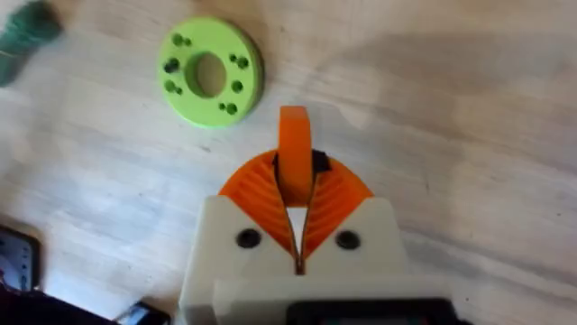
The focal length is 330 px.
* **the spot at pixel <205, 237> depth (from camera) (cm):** 14
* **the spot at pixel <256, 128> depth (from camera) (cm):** 31
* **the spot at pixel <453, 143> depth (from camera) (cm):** 29
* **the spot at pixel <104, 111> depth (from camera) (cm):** 34
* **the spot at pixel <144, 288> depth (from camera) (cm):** 36
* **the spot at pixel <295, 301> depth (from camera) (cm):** 11
